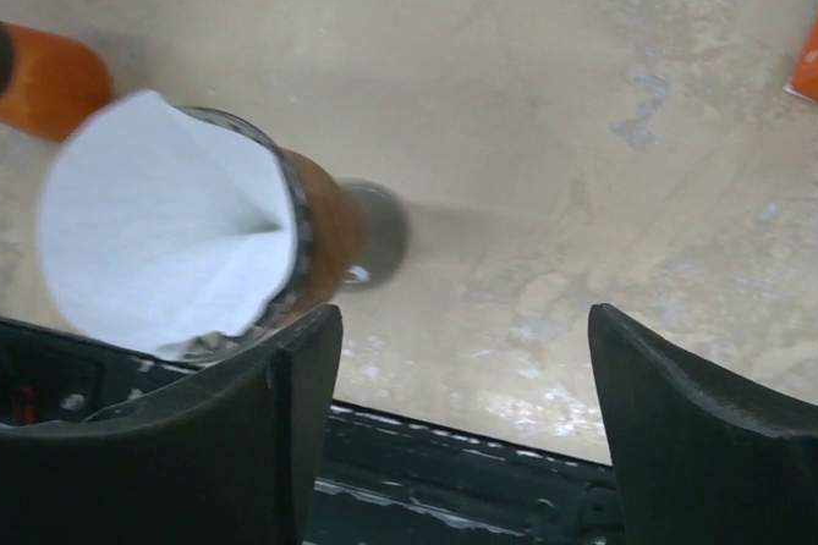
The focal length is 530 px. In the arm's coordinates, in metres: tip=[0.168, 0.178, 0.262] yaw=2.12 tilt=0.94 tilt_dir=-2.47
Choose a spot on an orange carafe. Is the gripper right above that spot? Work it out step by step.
Orange carafe: at (22, 73)
Spot straight below the gripper: (524, 291)
Error right in the picture ~ -0.361 m
Error up in the picture ~ 0.159 m
Picture right, in the arm's axes = (cos(yaw), sin(yaw)) = (cos(2.12), sin(2.12)) = (-0.522, 0.853)
Picture up, in the arm's axes = (-sin(yaw), cos(yaw)) = (-0.853, -0.522)
Move = error right * picture right + error up * picture up = -0.361 * (-0.522, 0.853) + 0.159 * (-0.853, -0.522) = (0.053, -0.391) m
Goal = tip + move = (0.168, 0.178) + (0.053, -0.391) = (0.221, -0.213) m
Distance to move = sqrt(0.053**2 + (-0.391)**2) = 0.395 m
Lined up (within 0.02 m)? 0.395 >= 0.02, so no
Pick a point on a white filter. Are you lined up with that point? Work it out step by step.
White filter: at (169, 236)
Spot straight below the gripper: (524, 291)
Error right in the picture ~ -0.162 m
Error up in the picture ~ 0.030 m
Picture right, in the arm's axes = (cos(yaw), sin(yaw)) = (cos(2.12), sin(2.12)) = (-0.522, 0.853)
Picture up, in the arm's axes = (-sin(yaw), cos(yaw)) = (-0.853, -0.522)
Move = error right * picture right + error up * picture up = -0.162 * (-0.522, 0.853) + 0.030 * (-0.853, -0.522) = (0.059, -0.154) m
Goal = tip + move = (0.168, 0.178) + (0.059, -0.154) = (0.227, 0.024) m
Distance to move = sqrt(0.059**2 + (-0.154)**2) = 0.165 m
Lined up (within 0.02 m)? 0.165 >= 0.02, so no
